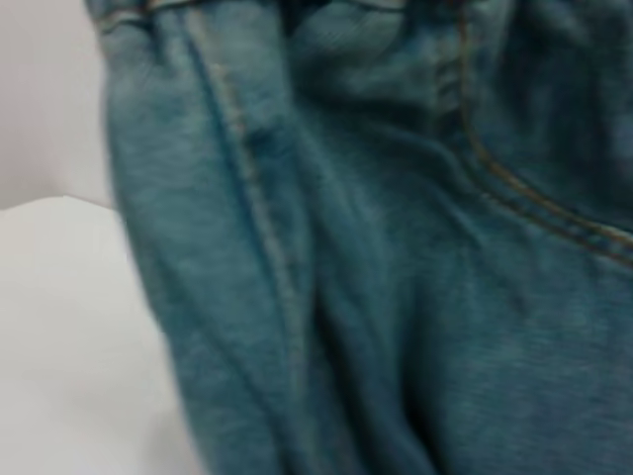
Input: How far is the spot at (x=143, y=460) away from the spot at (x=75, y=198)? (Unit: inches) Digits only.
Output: 15.6
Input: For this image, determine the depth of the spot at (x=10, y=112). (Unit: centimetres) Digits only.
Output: 61.3
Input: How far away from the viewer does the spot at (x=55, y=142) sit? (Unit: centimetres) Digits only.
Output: 59.9
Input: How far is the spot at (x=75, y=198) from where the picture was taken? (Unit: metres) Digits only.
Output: 0.620
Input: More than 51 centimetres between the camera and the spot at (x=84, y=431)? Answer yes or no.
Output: no
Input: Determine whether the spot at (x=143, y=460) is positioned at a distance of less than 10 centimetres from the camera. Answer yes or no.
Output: no
